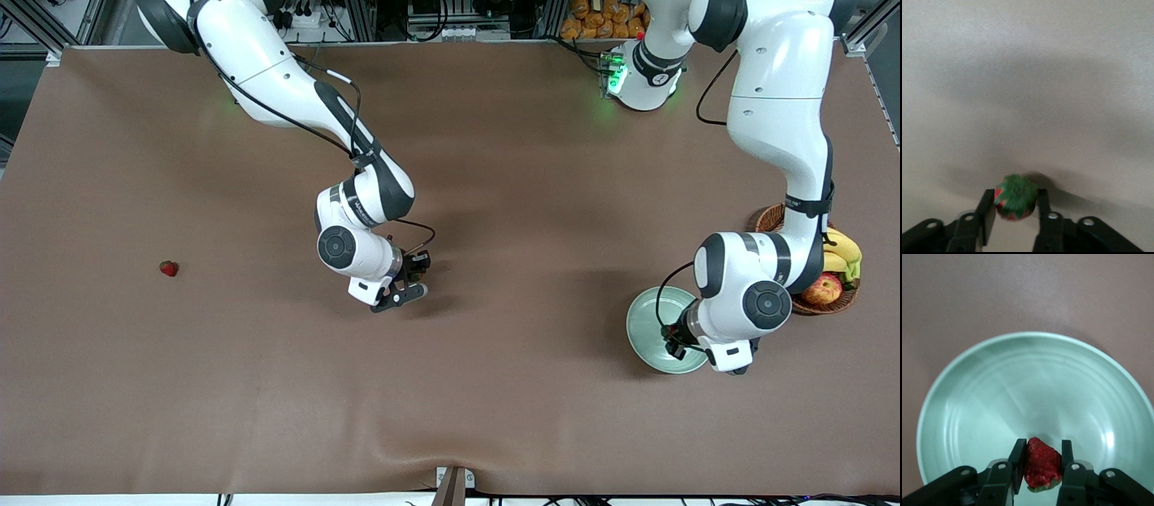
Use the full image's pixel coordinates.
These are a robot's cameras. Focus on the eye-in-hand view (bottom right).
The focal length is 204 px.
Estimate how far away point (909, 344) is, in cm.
18.7
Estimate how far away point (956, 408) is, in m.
0.180
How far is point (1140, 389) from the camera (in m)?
0.153
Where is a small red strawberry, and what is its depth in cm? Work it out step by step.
Location: (1041, 468)
Endpoints: (1041, 490), (1046, 444)
Apparent size = sqrt((1046 - 1041)^2 + (490 - 444)^2) = 46 px
Physical size: about 3.0 cm
Distance from the camera = focal length * physical size / apparent size = 204 * 3.0 / 46 = 13.3 cm
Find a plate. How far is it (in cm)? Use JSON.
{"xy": [949, 390], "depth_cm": 17.2}
